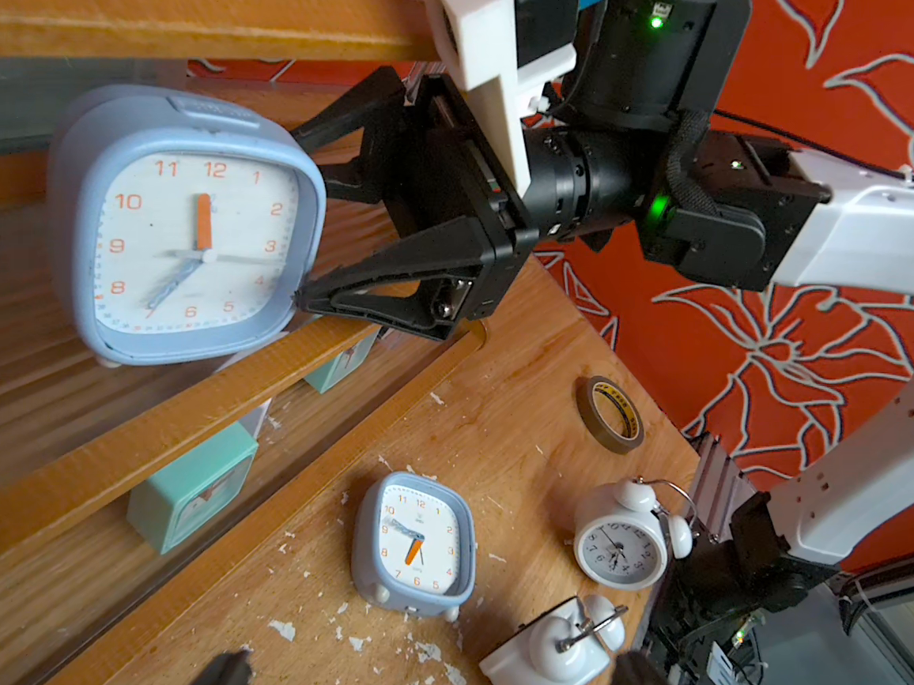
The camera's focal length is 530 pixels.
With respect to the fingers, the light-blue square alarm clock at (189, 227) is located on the left.
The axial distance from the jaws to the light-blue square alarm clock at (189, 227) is 133 mm.
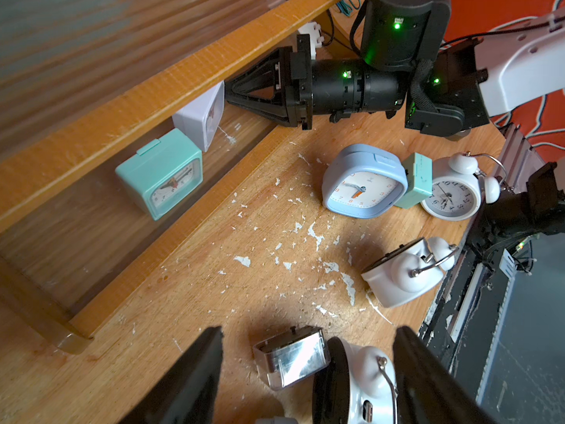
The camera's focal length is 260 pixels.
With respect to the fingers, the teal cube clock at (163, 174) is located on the left.
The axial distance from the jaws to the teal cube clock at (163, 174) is 129 mm.
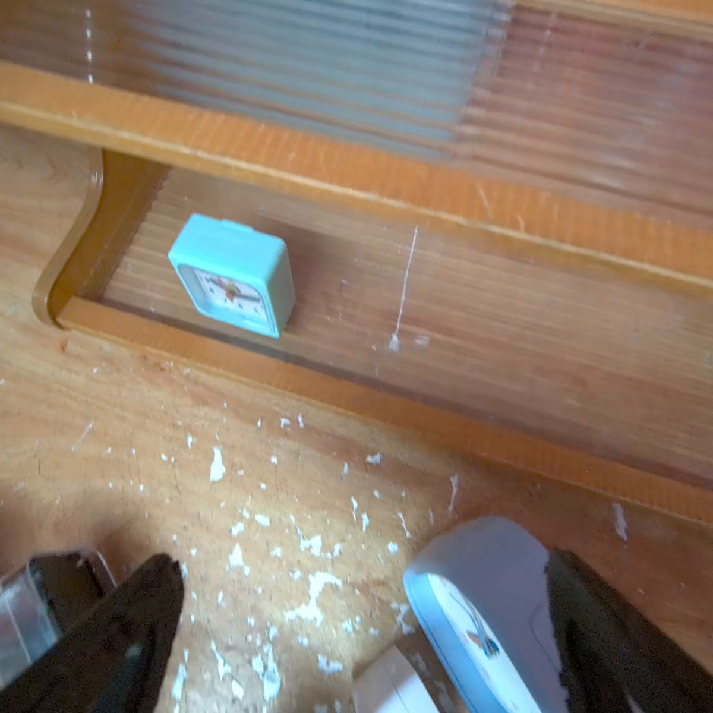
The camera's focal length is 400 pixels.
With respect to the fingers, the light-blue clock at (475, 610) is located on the right.
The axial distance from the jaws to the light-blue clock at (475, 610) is 35 mm.
